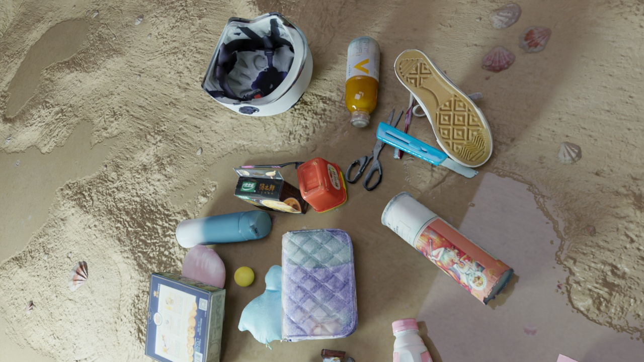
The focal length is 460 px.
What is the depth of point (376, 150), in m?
0.90
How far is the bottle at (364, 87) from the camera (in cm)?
93.6
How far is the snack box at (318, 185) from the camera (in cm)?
89.8
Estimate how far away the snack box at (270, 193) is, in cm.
92.2
